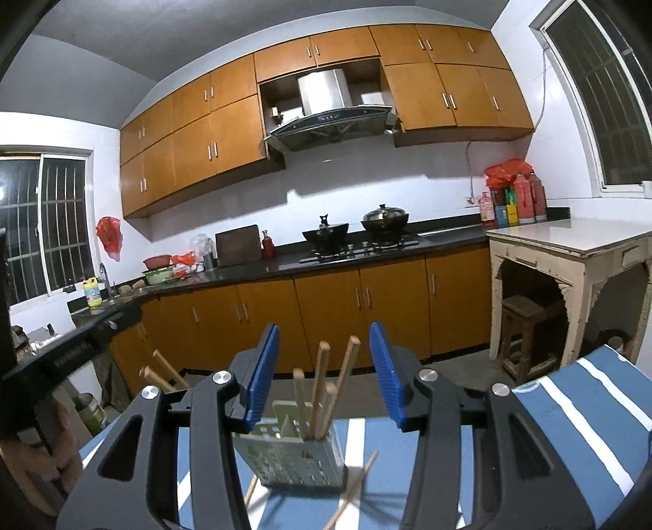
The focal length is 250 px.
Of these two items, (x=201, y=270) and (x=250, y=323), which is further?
(x=201, y=270)

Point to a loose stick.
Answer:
(350, 489)

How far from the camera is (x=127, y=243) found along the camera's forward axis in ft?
6.315

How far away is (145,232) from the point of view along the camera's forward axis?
2.182m

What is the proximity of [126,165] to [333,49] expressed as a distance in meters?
2.156

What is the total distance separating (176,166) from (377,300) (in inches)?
72.25

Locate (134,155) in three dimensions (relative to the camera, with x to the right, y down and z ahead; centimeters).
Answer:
(-184.4, -104.8, 173.1)

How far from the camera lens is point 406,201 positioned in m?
1.831

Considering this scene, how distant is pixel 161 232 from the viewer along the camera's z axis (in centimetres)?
222.6

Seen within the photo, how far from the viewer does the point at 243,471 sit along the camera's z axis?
296mm

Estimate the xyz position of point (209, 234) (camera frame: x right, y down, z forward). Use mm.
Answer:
(-1070, -277, 2134)

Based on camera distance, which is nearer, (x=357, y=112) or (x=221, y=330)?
(x=357, y=112)

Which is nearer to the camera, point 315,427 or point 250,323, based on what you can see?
point 315,427

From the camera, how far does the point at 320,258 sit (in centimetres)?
157.0

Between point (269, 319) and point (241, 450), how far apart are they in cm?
132.1

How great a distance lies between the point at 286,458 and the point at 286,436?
0.040 meters

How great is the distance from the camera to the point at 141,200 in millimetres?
1797

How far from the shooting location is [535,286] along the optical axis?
114.5 cm
